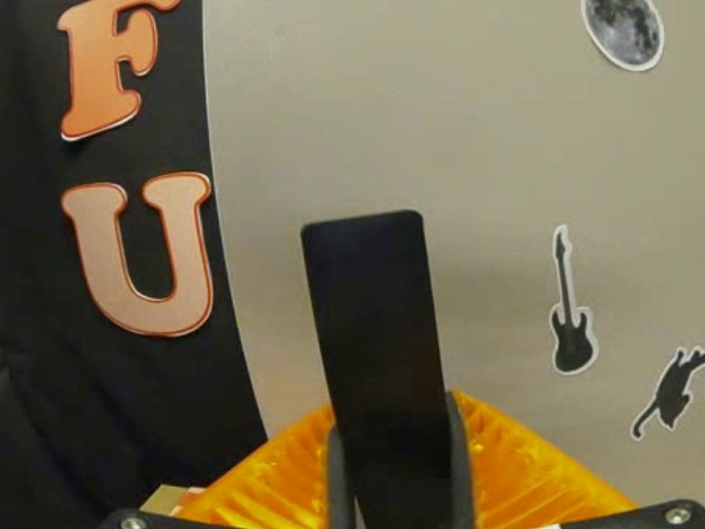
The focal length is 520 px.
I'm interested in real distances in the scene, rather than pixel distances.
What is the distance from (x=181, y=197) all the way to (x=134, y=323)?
27.6cm

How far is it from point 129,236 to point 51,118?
30.7 centimetres

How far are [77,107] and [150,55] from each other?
18.1cm

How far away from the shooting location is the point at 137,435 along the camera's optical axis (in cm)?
90.4

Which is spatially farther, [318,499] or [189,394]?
[189,394]

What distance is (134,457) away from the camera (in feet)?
3.00

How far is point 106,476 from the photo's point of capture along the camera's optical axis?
92.4 cm

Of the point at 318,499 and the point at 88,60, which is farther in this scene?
the point at 88,60

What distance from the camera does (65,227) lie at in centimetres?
84.5

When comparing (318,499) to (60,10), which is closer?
(318,499)

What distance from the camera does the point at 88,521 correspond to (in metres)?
0.91

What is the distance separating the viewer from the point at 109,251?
83.8 cm

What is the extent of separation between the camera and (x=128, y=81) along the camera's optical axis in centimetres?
77.4

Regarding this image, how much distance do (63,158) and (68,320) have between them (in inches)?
13.51

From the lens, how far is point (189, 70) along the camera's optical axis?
29.50 inches

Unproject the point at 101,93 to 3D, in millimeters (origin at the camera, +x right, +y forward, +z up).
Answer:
(-451, 786, 322)

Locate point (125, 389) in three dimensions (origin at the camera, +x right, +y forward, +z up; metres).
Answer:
(-0.428, 0.887, -0.283)

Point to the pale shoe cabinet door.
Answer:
(482, 117)
